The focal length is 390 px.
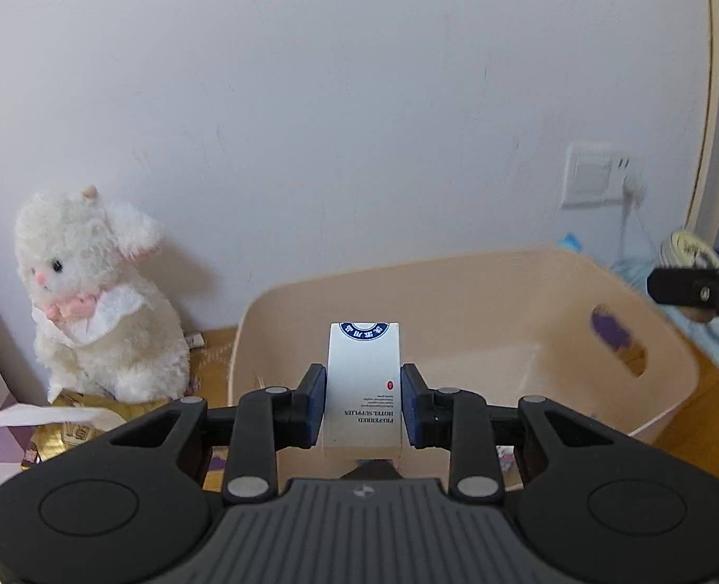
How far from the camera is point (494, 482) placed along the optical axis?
2.43 inches

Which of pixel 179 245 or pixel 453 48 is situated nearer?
pixel 453 48

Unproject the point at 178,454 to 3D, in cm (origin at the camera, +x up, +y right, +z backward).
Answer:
(-3.3, -3.7, -6.9)

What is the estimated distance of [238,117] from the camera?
1.106 ft

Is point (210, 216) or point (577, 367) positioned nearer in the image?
point (577, 367)

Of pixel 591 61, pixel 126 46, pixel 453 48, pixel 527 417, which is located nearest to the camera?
pixel 527 417

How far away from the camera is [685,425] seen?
0.267 m

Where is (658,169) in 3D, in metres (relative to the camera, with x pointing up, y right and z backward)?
(0.203, 0.504, -0.495)

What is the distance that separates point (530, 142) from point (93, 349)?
1.692 feet

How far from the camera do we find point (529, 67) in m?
0.369

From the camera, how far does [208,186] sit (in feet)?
1.199

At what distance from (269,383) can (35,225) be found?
244 mm

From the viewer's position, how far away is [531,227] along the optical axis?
19.35 inches

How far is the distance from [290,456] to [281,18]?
38.7cm

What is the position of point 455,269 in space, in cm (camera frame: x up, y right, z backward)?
(1.9, 8.2, -32.8)

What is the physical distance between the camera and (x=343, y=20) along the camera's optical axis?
30.7cm

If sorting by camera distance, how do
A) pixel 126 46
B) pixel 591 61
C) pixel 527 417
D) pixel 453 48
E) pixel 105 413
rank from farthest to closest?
pixel 591 61 > pixel 453 48 > pixel 126 46 > pixel 105 413 > pixel 527 417

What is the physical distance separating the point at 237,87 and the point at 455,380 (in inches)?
13.65

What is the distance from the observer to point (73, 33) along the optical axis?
0.238 meters

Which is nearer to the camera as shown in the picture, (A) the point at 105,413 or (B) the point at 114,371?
(A) the point at 105,413

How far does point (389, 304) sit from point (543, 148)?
297 mm

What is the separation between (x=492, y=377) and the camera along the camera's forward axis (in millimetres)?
359

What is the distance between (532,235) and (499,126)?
16.7cm
